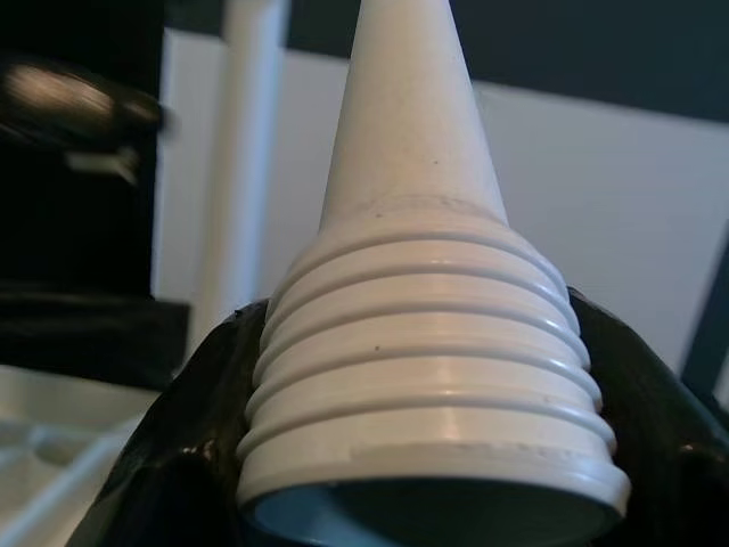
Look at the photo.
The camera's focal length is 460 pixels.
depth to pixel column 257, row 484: 2 in
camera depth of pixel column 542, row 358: 2 in
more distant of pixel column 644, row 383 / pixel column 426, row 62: pixel column 426, row 62
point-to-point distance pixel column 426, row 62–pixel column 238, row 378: 3 in
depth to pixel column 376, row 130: 3 in
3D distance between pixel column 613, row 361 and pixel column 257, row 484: 2 in
